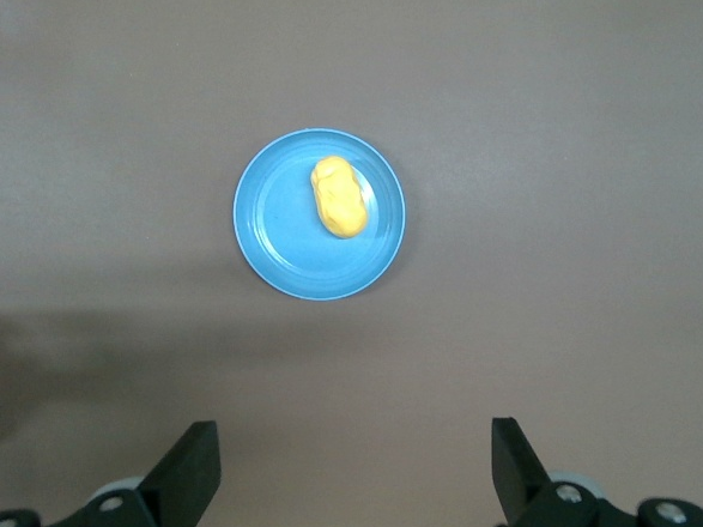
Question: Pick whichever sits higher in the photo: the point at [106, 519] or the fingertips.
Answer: The fingertips.

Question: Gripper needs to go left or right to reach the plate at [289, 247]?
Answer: Left.

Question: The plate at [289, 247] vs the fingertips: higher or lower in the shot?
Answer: Higher.

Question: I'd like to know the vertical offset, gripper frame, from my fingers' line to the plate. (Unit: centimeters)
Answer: Up 2.8 cm.

